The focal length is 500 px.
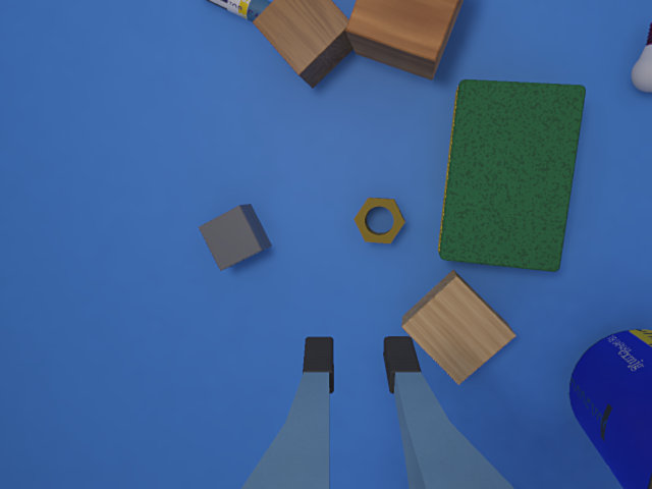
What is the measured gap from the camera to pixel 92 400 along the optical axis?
1.161 ft

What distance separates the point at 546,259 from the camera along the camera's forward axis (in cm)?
26.5

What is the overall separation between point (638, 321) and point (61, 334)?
0.37 meters

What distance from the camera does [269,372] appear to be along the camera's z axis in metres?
0.33

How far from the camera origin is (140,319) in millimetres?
340

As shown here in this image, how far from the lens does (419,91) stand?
0.29m

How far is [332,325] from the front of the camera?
316mm

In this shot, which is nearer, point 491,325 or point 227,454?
point 491,325

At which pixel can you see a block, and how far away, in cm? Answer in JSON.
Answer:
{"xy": [456, 327], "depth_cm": 27.8}

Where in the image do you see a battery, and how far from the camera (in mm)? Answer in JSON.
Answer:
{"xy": [243, 7], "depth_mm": 289}

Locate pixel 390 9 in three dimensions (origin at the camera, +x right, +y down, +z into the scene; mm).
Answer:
(31, -114, 244)

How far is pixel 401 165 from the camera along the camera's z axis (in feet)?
0.98

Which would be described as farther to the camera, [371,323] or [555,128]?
[371,323]

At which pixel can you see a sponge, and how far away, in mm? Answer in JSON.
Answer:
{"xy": [510, 173], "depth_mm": 263}

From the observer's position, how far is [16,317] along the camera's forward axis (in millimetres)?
357

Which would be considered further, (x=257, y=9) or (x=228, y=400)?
(x=228, y=400)

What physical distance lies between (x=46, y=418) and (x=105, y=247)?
137 millimetres

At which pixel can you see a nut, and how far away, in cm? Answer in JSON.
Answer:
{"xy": [368, 231], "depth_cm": 29.2}

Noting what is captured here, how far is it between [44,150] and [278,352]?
0.21 meters

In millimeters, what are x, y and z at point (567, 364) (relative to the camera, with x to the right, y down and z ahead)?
(142, 70, 294)

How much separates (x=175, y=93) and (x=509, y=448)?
11.89 inches
